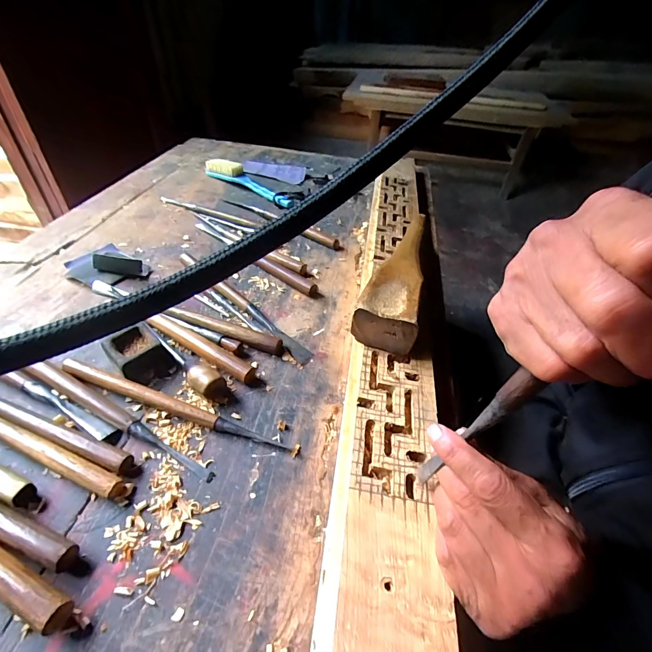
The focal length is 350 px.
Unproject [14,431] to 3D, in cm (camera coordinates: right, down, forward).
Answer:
(-26.1, 8.9, 29.3)

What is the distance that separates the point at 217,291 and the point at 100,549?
0.281 metres

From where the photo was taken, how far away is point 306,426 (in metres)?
0.325

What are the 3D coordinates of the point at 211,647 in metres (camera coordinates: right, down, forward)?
(-0.070, 0.197, 0.214)

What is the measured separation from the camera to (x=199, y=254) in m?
0.526

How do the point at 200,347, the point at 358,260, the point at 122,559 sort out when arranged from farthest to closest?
the point at 358,260, the point at 200,347, the point at 122,559

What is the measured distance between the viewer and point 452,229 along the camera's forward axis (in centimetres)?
166.6

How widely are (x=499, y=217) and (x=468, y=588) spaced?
1992mm

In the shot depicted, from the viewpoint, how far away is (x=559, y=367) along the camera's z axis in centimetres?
15.9

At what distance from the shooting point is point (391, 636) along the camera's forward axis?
0.656 ft

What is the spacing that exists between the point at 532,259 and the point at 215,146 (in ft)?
2.882

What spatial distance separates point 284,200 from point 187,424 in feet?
1.504

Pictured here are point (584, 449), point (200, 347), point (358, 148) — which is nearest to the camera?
point (584, 449)

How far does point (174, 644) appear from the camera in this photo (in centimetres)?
21.4

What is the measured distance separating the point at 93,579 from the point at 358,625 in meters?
0.180

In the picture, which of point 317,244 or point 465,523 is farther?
point 317,244

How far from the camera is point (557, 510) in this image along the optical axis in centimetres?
22.5

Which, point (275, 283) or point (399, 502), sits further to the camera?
point (275, 283)

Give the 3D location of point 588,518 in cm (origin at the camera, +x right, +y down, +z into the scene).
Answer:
(19.7, 14.5, 26.3)

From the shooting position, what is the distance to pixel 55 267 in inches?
18.43

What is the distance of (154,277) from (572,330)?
474 millimetres

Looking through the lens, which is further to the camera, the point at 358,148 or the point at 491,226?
the point at 358,148

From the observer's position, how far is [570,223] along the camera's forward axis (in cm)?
16.5
